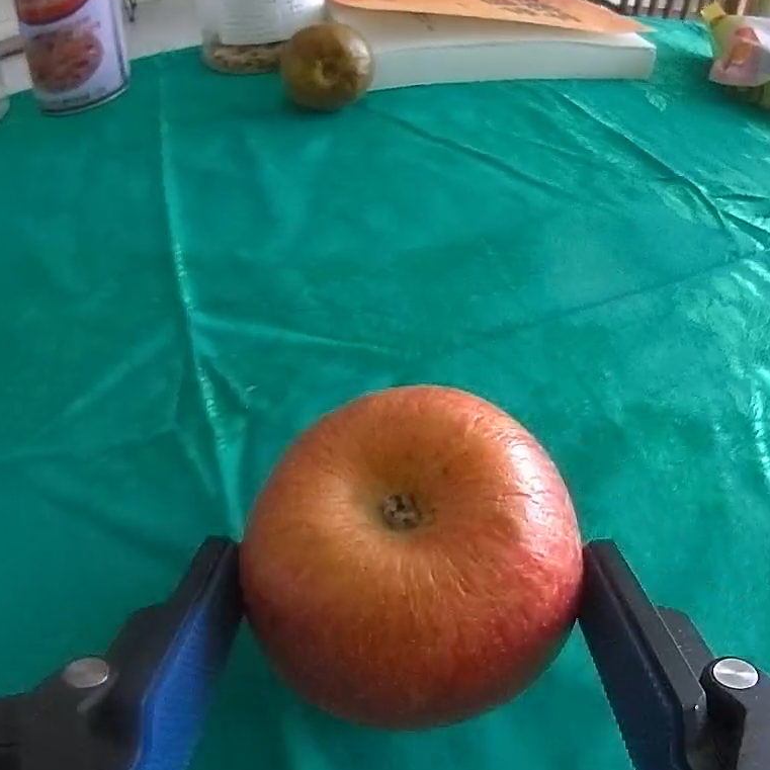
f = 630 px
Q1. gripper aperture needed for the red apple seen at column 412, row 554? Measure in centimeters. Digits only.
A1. 5.7

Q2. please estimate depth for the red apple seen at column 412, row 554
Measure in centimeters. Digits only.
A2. 9.0

